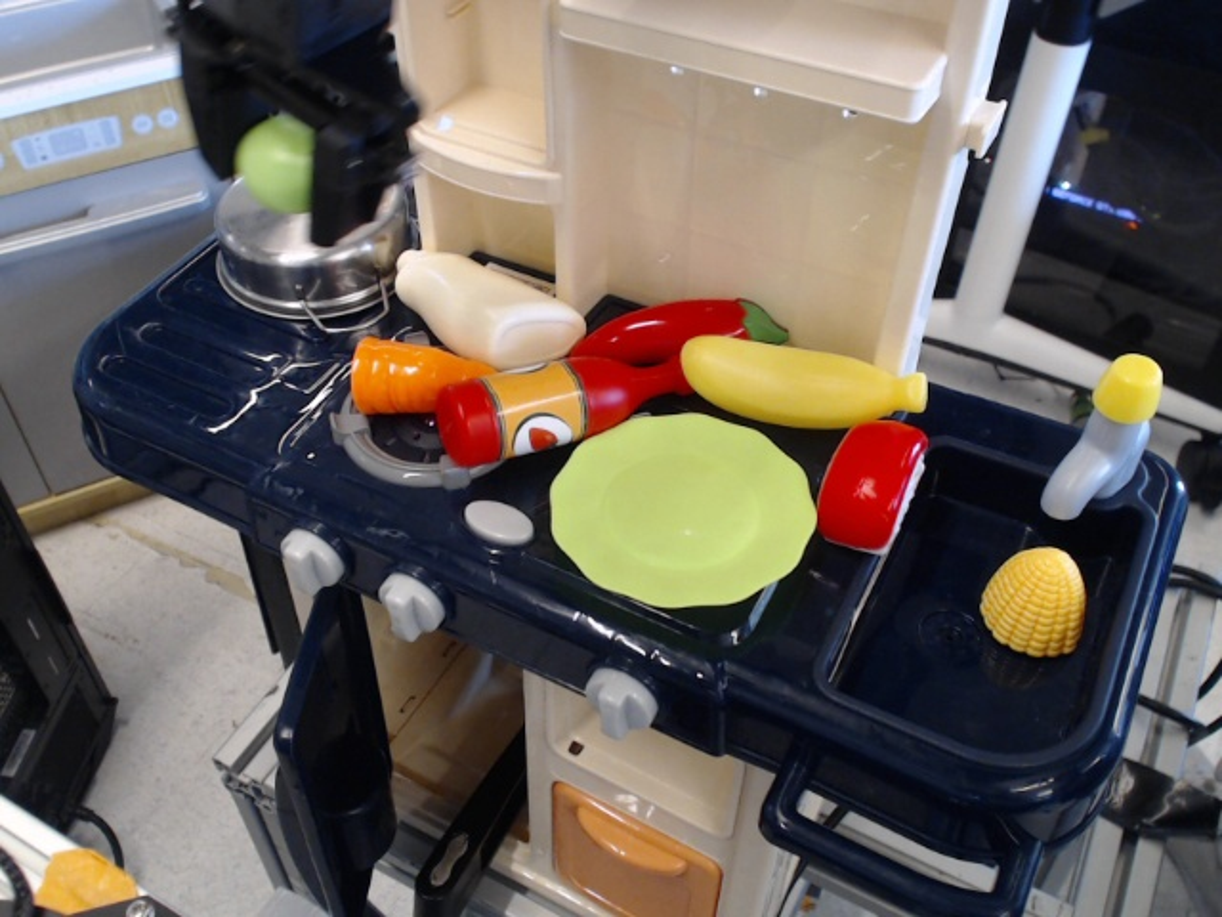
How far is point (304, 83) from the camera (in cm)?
38.1
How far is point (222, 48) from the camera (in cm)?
38.3
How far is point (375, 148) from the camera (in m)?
0.370
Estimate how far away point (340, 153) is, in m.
0.365
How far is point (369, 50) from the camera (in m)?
0.370
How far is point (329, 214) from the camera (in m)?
0.388
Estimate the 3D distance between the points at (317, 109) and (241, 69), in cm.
3.1
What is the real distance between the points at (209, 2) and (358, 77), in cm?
5.5
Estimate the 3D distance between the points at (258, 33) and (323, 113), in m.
0.030
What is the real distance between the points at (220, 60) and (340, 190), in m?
0.059
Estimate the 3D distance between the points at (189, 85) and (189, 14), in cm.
2.3
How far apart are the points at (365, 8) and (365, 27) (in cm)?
0.7
